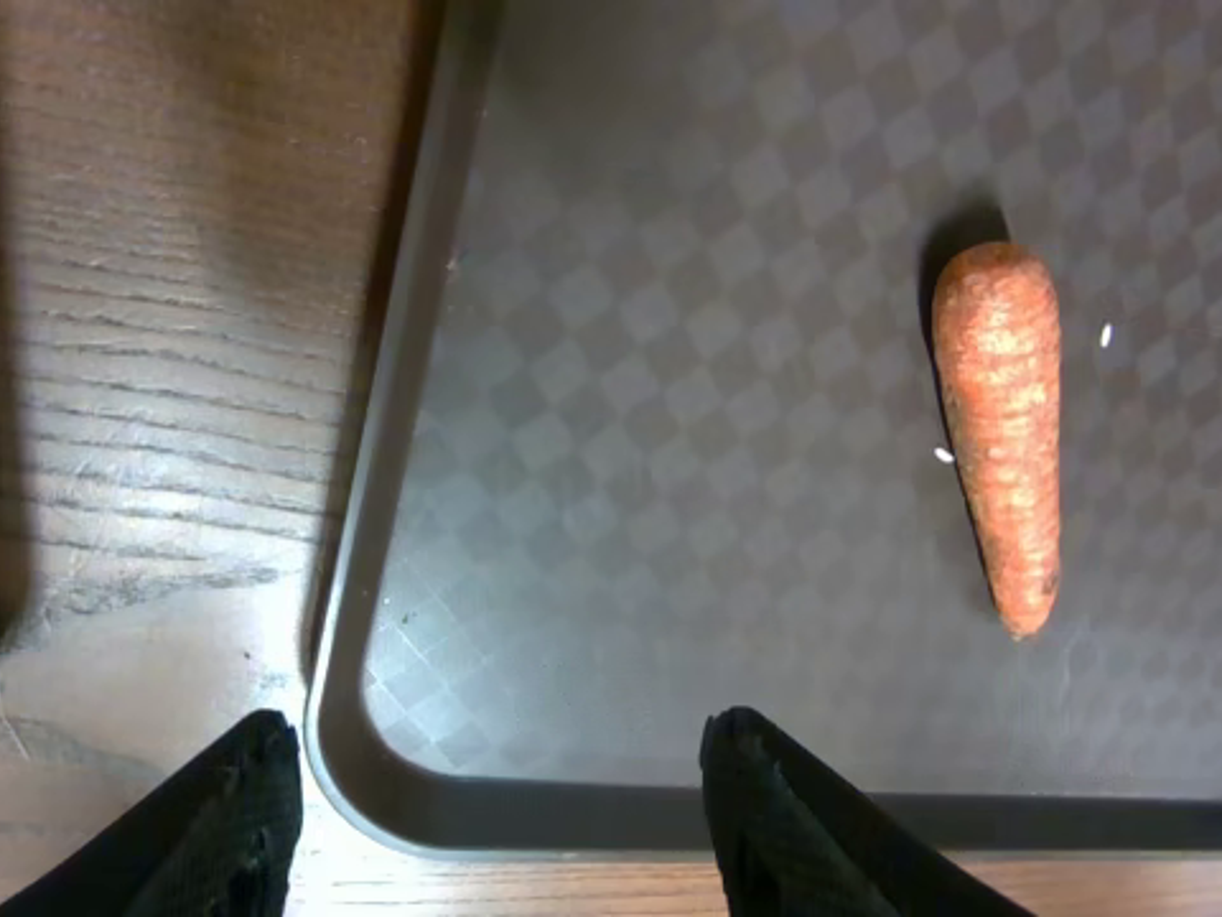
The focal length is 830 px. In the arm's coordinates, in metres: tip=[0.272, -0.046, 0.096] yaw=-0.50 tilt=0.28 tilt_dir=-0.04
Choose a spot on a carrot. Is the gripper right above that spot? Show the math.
Carrot: at (994, 322)
Going straight down, the gripper lands at: (379, 466)
Offset right in the picture ≈ 0.139 m
Offset up in the picture ≈ 0.033 m
Picture right, in the arm's axes = (cos(yaw), sin(yaw)) = (cos(-0.50), sin(-0.50)) = (0.878, -0.479)
Picture up, in the arm's axes = (-sin(yaw), cos(yaw)) = (0.479, 0.878)
Move = offset right × picture right + offset up × picture up = 0.139 × (0.878, -0.479) + 0.033 × (0.479, 0.878) = (0.138, -0.038) m
New position = tip + move = (0.272, -0.046) + (0.138, -0.038) = (0.410, -0.084) m
Distance to move = √(0.138² + (-0.038)²) = 0.143 m
Lined up (within 0.02 m)? 0.143 ≥ 0.02, so no
